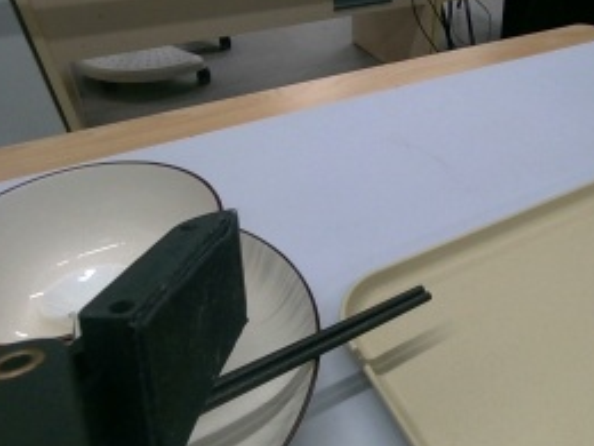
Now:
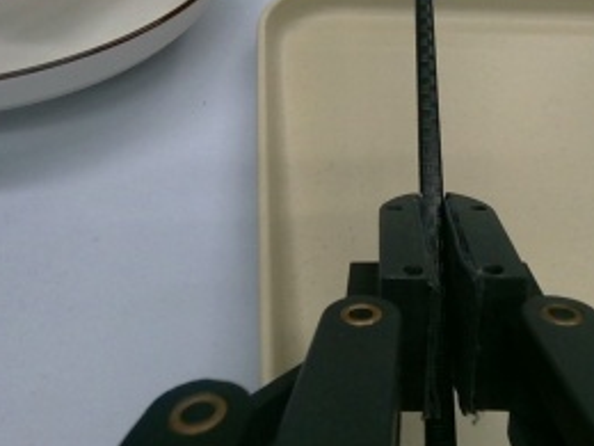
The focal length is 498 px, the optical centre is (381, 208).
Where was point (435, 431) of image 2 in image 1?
out of view
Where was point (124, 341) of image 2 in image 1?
out of view
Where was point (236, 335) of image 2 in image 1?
out of view
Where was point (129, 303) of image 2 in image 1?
out of view
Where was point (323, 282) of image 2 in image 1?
out of view
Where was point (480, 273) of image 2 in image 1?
on the gripper
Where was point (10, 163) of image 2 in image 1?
out of view
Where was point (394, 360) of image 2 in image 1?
on the gripper
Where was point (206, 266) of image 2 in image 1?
out of view
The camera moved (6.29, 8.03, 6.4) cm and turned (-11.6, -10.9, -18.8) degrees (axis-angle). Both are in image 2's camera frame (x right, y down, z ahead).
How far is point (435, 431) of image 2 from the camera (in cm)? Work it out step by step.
Match in image 1: out of view, so can't triangulate
Depth: about 8.0 cm
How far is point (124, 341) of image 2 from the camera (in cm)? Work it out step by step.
Match in image 1: out of view, so can't triangulate
Depth: about 12.0 cm
